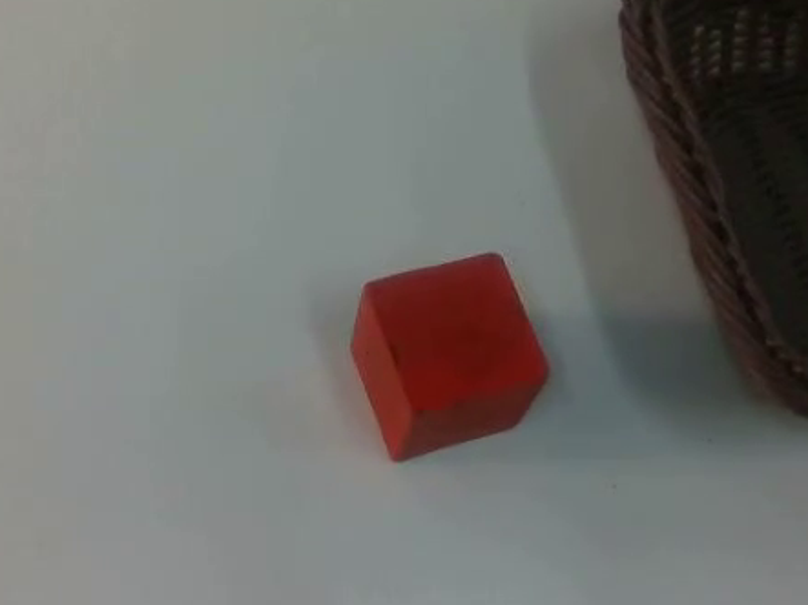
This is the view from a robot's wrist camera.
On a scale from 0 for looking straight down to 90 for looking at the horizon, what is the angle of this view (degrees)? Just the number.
29
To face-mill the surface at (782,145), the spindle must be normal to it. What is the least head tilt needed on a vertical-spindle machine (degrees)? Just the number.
1
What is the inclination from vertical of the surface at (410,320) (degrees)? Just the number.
90
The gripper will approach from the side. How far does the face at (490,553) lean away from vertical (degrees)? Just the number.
90
